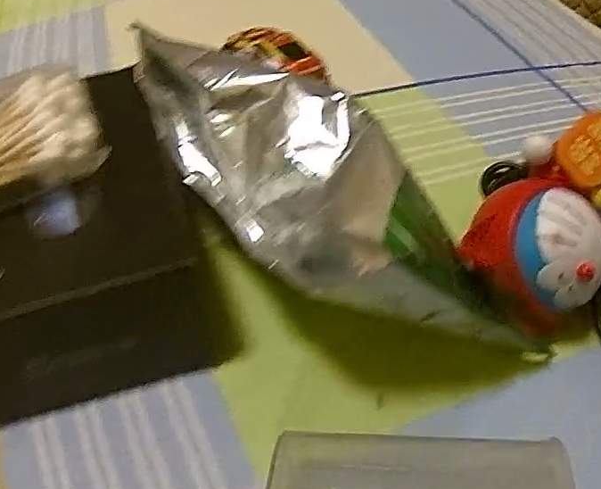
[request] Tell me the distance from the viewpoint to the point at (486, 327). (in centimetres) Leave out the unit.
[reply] 18.4
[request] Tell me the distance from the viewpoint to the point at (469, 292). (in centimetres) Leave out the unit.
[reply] 17.8
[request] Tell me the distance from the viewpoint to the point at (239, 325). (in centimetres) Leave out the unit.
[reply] 21.8
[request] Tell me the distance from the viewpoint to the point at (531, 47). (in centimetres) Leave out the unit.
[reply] 37.5
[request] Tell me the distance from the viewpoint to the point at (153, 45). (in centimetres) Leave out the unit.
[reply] 25.5
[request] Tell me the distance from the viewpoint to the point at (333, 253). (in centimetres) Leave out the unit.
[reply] 16.9
